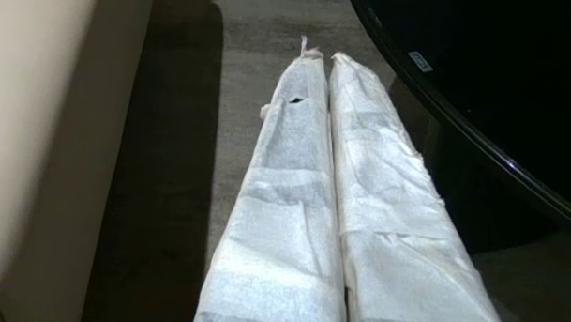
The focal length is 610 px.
what depth is the spot at pixel column 41, row 305 at
Report lengths in cm. 45.1 centimeters
Work out which of the spot at pixel column 476, row 59 and the spot at pixel column 185, row 67 is closer to the camera. the spot at pixel column 476, row 59
Say how far the spot at pixel column 111, row 50 is from the spot at pixel column 504, row 106. Report lengths in cm. 38.6 centimeters
Can you tell how far the spot at pixel column 111, row 50 is from the camera in cm? 61.8 centimeters
Quick one: depth of the spot at pixel column 435, row 57 in cm? 50.7 centimeters
Find the distance between the spot at pixel column 504, row 106 and the camera. Report lengths in cm. 47.7 centimeters
How long would a straight line from the spot at pixel column 185, row 67 to the spot at pixel column 41, row 305 be in cm? 71.6 centimeters
